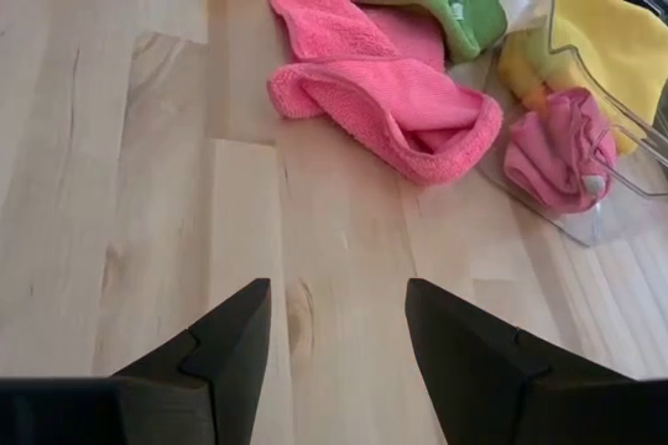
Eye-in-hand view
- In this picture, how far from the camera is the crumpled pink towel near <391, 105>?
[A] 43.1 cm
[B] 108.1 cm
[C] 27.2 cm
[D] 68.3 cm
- C
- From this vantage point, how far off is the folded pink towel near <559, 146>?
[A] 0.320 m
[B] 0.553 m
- A
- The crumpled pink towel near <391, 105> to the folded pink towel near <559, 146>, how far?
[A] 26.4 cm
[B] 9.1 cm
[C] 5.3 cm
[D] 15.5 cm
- D
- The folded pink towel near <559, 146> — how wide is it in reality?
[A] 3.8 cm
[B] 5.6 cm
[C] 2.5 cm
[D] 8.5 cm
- D
